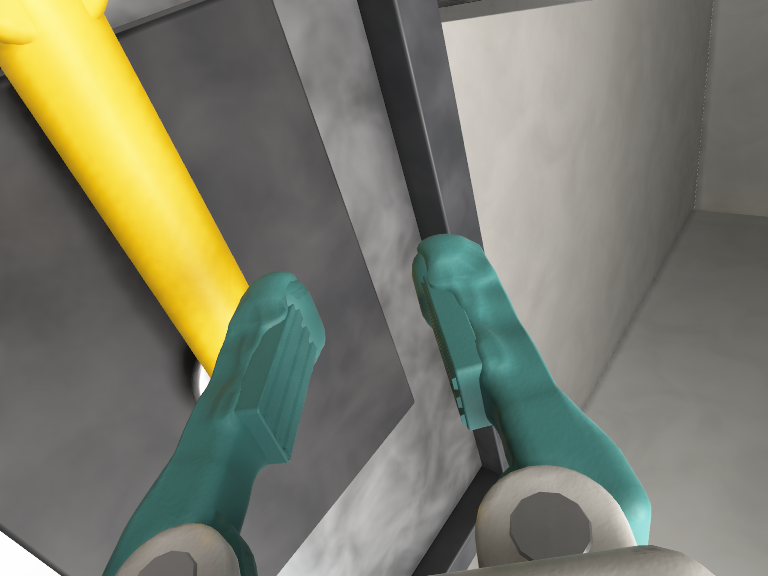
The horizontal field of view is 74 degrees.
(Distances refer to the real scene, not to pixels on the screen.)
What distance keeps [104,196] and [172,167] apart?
1.8cm

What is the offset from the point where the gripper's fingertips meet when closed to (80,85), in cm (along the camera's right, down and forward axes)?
(-6.3, -4.6, -1.1)

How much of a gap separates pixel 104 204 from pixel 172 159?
20 mm

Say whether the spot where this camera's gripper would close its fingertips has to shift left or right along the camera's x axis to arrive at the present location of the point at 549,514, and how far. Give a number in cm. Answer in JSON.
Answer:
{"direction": "right", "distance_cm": 2.4}

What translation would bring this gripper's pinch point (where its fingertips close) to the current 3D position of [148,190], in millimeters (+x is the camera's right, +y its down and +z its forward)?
(-55, -26, 5)

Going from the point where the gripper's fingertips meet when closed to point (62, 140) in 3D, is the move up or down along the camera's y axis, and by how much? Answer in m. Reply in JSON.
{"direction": "up", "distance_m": 0.036}

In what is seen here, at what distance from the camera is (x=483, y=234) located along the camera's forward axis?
185.3 cm

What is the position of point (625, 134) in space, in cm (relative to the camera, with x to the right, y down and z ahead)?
(132.5, -84.2, 280.5)

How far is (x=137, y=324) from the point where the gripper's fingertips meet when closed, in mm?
85

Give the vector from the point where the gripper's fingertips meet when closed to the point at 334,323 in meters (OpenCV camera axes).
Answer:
(-0.018, 0.015, 0.108)

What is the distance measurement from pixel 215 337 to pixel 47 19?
0.088 meters

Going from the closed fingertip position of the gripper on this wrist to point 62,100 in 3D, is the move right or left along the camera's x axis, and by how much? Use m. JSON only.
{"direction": "left", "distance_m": 0.067}

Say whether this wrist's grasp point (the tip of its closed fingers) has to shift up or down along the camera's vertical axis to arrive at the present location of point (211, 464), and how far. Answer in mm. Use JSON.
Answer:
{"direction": "down", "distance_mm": 27}

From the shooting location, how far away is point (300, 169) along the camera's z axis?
0.654 feet

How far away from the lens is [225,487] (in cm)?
8.3

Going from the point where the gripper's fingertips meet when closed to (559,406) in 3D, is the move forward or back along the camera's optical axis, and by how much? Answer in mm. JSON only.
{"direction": "back", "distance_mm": 47}

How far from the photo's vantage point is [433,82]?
28.8 centimetres

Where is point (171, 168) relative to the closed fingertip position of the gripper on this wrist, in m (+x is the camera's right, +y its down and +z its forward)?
(-0.051, -0.032, 0.009)

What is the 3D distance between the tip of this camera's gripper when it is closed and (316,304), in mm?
101

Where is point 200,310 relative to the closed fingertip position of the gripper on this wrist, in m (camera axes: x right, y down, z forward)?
(-0.049, 0.005, 0.025)
